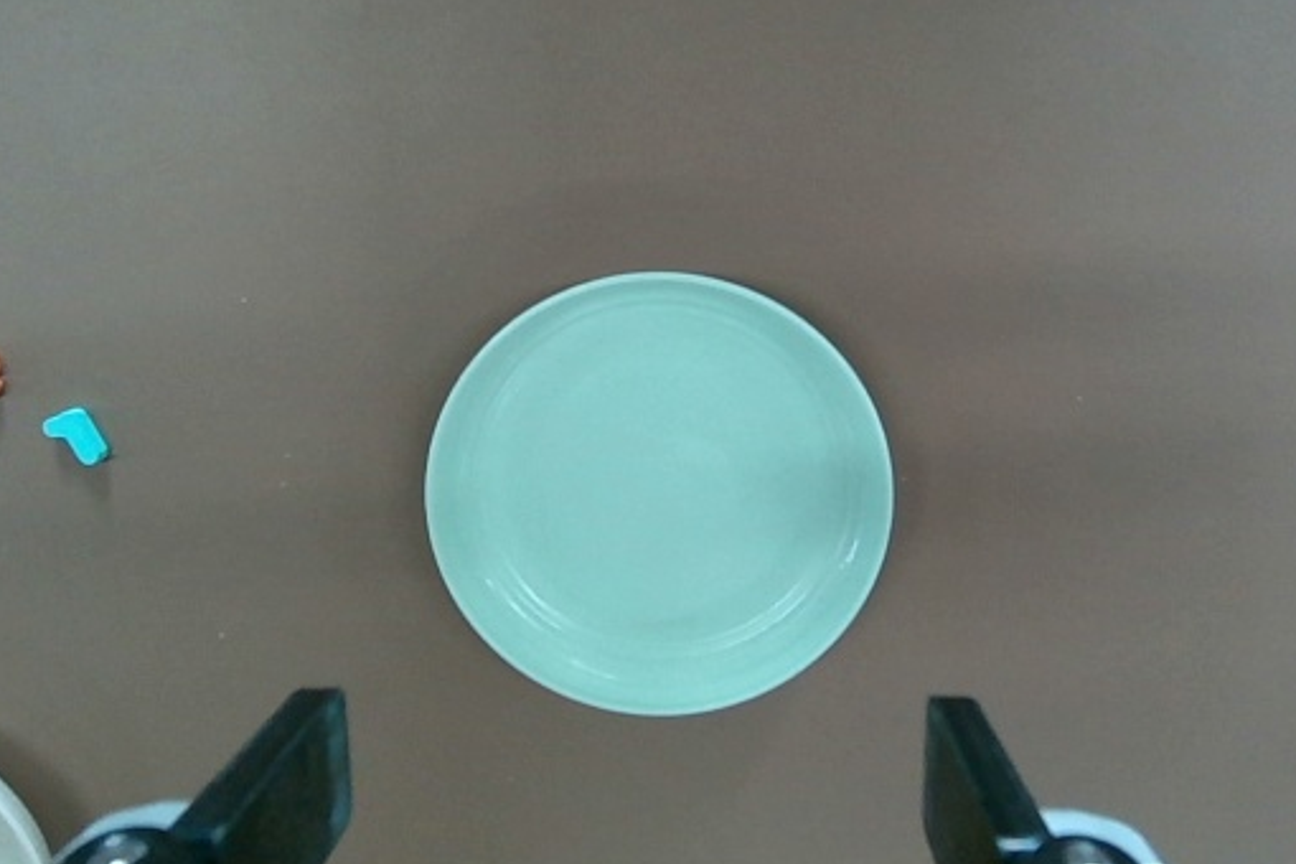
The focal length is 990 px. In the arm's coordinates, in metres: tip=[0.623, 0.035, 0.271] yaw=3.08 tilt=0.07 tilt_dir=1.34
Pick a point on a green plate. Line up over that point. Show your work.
Green plate: pixel (661, 458)
Going straight down, the gripper lands at: (686, 385)
Offset right in the picture ≈ -0.012 m
Offset up in the picture ≈ -0.034 m
Picture right, in the arm's axes = (cos(yaw), sin(yaw)) = (cos(3.08), sin(3.08)) = (-0.998, 0.062)
Picture up, in the arm's axes = (-sin(yaw), cos(yaw)) = (-0.062, -0.998)
Move = offset right × picture right + offset up × picture up = -0.012 × (-0.998, 0.062) + (-0.034) × (-0.062, -0.998) = (0.014, 0.033) m
New position = tip + move = (0.623, 0.035) + (0.014, 0.033) = (0.637, 0.068) m
Length of the move = √(0.014² + 0.033²) = 0.036 m
Lined up to begin with (within 0.02 m)? 0.036 ≥ 0.02, so no
